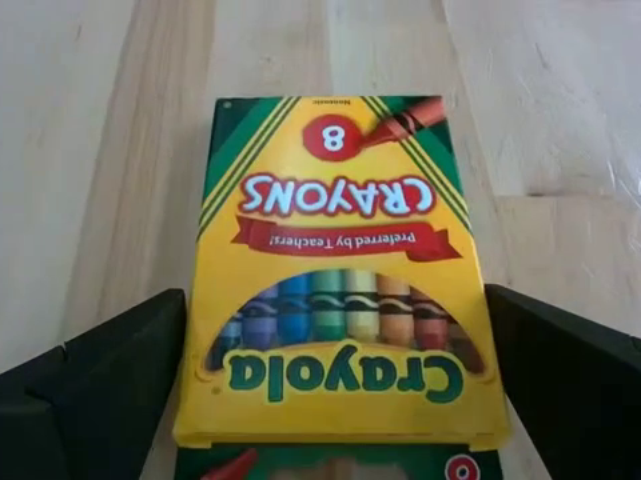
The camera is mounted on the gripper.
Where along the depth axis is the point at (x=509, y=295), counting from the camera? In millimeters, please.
about 104 millimeters

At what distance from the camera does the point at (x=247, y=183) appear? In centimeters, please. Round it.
about 11 centimeters

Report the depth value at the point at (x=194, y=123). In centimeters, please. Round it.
about 14 centimeters

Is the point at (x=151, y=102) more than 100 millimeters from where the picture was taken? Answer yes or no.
yes

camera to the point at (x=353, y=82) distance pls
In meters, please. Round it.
about 0.14 meters

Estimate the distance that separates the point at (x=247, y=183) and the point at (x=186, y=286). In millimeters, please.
about 31 millimeters

